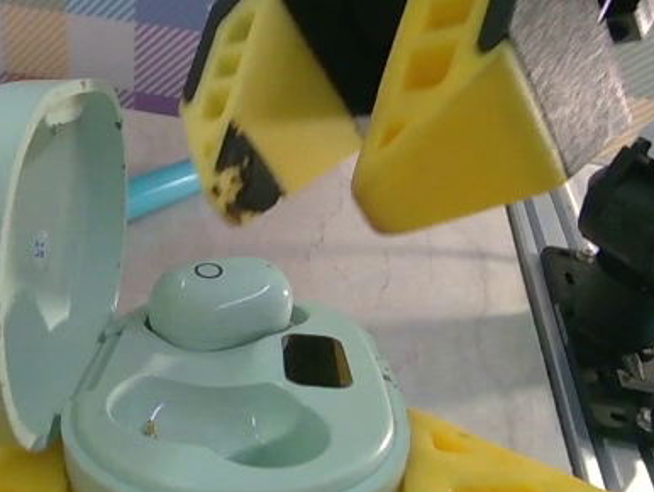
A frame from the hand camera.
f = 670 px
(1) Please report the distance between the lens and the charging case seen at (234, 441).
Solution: 74 mm.
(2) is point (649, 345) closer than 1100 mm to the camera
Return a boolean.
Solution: True
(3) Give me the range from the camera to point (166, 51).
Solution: 769 mm.
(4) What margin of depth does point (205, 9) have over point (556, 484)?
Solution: 664 mm.
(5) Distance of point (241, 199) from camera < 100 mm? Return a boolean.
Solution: False
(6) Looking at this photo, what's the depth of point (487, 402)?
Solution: 471 mm.
